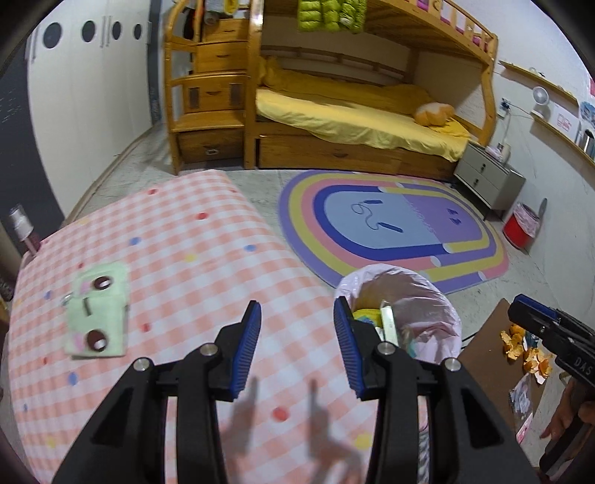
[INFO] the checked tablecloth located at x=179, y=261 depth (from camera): 0.232 m
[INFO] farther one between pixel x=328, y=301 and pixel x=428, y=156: Pixel x=428, y=156
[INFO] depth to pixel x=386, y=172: 1.409 m
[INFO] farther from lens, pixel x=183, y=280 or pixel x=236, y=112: Pixel x=236, y=112
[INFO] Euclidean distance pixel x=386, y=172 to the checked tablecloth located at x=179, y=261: 1.497 m
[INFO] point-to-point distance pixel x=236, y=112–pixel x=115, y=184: 0.922 m
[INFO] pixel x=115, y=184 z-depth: 1.109 m
